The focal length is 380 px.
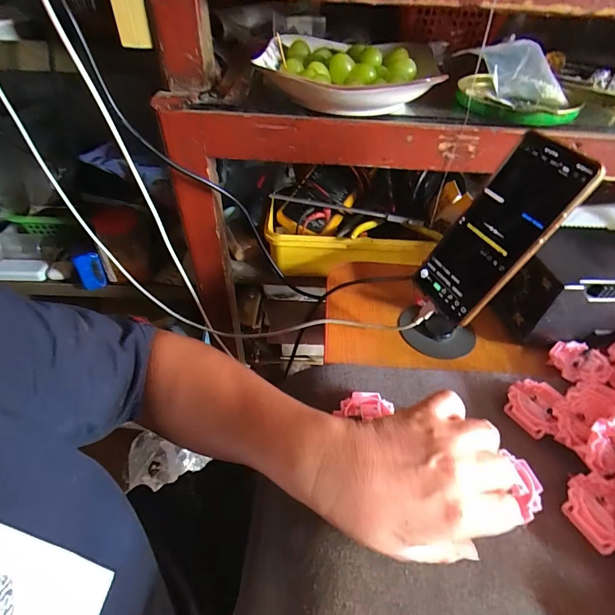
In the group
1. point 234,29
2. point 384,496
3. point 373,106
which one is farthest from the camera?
point 234,29

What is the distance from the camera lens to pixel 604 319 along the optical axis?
1.282 feet

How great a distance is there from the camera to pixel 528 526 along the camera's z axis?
0.279 m

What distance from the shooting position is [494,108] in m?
0.408

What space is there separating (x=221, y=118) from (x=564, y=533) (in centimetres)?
47.3

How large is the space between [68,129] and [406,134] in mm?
626

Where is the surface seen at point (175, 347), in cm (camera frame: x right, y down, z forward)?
(-11.1, 3.3, 32.2)

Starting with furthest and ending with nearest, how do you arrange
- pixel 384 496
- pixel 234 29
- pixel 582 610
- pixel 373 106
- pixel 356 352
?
1. pixel 234 29
2. pixel 356 352
3. pixel 373 106
4. pixel 582 610
5. pixel 384 496

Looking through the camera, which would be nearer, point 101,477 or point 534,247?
point 101,477

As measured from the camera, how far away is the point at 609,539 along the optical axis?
0.268 m

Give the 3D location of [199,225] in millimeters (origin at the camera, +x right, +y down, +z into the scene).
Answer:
(-136, -104, 481)

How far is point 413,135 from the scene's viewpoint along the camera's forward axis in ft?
1.321

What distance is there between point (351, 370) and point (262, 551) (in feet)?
0.551

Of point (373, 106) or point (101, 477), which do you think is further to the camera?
point (373, 106)

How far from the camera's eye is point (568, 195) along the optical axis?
0.295 meters

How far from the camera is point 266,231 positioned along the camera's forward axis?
1.730 feet

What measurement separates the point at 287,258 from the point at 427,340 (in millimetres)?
233

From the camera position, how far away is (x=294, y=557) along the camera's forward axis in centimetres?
26.9

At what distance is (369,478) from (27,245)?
0.826 metres

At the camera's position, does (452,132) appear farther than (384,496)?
Yes

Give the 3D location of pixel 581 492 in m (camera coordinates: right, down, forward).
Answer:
(0.206, 0.139, 0.287)

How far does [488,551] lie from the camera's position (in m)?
0.268

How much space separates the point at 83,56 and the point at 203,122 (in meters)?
0.115
